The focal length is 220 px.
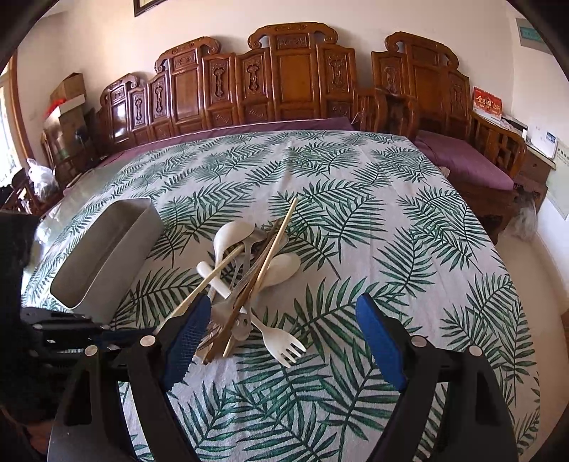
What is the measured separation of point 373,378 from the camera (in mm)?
144

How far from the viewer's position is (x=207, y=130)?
1.14 meters

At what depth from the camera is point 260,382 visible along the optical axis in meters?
0.15

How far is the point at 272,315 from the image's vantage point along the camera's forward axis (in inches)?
7.87

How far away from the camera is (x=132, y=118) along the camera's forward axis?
3.901 feet

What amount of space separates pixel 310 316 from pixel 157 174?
1.692 feet

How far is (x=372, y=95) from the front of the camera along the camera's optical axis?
0.61 metres

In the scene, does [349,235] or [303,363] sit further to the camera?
[349,235]

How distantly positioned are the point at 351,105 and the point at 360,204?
40.49 inches

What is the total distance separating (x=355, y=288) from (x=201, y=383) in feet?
0.57

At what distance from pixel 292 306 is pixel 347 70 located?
4.177 feet

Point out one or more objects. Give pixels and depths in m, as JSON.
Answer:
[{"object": "fork", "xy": [281, 343], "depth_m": 0.170}, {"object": "leaf-print cloth", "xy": [356, 213], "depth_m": 0.297}]

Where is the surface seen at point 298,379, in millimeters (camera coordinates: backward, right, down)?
(-153, 12, 114)

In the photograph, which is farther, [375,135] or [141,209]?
[375,135]

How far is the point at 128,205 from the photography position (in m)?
0.30

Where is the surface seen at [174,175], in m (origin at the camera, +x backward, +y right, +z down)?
(-0.456, -0.257, -0.153)

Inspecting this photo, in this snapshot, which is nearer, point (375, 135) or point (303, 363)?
point (303, 363)

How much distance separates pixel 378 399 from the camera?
0.427 ft
